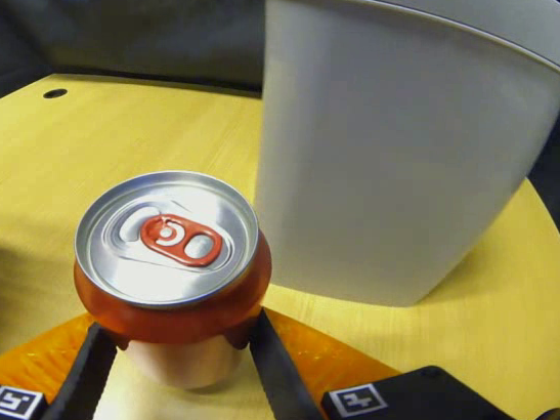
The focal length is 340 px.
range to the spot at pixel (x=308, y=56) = 0.161 m
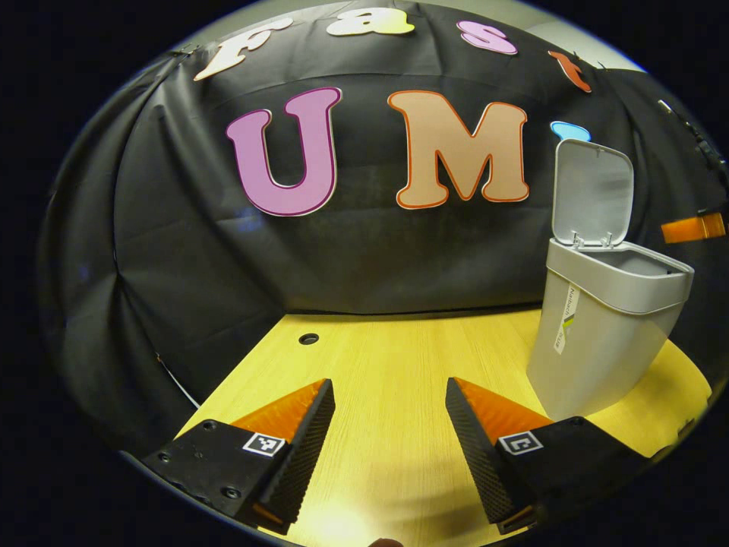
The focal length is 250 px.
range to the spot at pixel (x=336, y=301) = 0.593 m
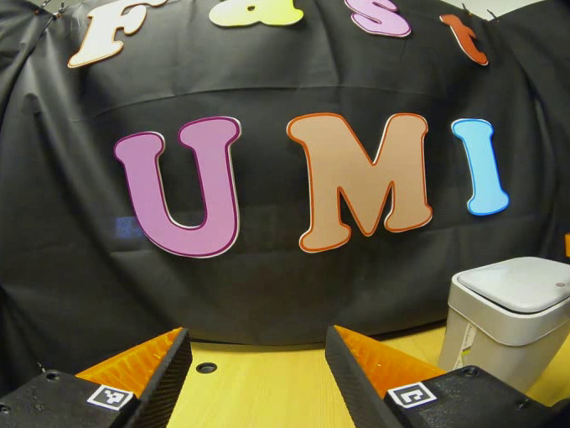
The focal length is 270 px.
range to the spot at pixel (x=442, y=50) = 0.554 m
